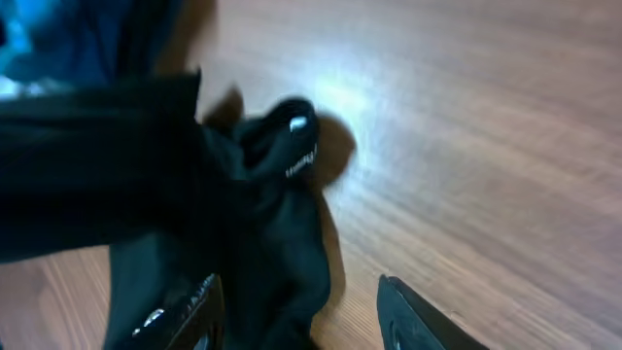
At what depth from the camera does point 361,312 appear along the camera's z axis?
0.225 meters

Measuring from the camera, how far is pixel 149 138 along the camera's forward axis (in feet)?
0.829

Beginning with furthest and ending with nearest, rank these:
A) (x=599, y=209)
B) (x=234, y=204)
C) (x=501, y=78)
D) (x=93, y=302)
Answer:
(x=93, y=302), (x=234, y=204), (x=501, y=78), (x=599, y=209)

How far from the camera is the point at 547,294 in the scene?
0.173 m

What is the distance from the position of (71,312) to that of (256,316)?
34.5 centimetres

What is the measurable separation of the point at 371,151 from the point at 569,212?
0.123 m

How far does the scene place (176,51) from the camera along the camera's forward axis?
38.7 cm

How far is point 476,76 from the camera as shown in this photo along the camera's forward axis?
20.7 cm

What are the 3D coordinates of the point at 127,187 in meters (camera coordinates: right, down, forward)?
(-0.131, 0.010, 0.228)

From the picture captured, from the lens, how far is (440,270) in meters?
0.202

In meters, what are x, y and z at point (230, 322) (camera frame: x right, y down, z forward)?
(-0.065, 0.125, 0.265)

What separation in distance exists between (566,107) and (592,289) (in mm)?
100

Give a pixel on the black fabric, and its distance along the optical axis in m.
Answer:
(263, 244), 0.269 m

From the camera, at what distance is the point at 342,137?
0.252 m

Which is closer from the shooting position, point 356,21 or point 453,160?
point 453,160

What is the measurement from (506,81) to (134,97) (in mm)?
275

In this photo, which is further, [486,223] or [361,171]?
[361,171]

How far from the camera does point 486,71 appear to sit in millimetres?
204
